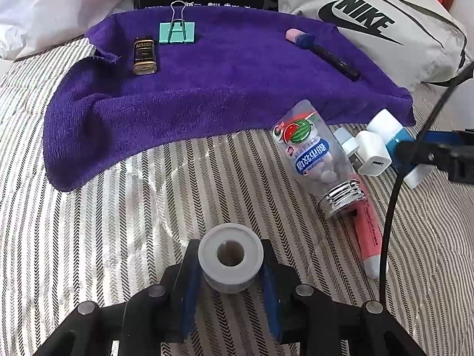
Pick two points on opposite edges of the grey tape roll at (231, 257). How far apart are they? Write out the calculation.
Actual span: about 2.8 cm
Edges: (201, 268), (262, 247)
Apparent span = sqrt((262 - 201)^2 + (268 - 247)^2) = 65 px
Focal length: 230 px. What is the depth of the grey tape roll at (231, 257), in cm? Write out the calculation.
Distance from the camera = focal length * actual span / apparent span = 230 * 2.8 / 65 = 9.9 cm
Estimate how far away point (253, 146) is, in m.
0.174
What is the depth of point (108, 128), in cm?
13.5
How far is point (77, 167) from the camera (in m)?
0.125
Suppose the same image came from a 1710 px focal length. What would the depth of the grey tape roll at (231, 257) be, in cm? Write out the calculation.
Distance from the camera = focal length * actual span / apparent span = 1710 * 2.8 / 65 = 73.7 cm
